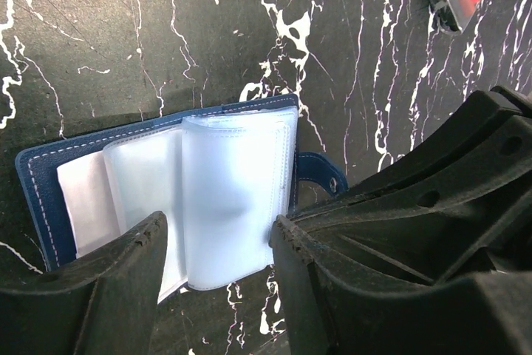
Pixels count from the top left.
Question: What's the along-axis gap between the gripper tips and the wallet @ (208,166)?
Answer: Approximately 24 millimetres.

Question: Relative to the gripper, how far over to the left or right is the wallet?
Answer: Close to 5 millimetres to the left.

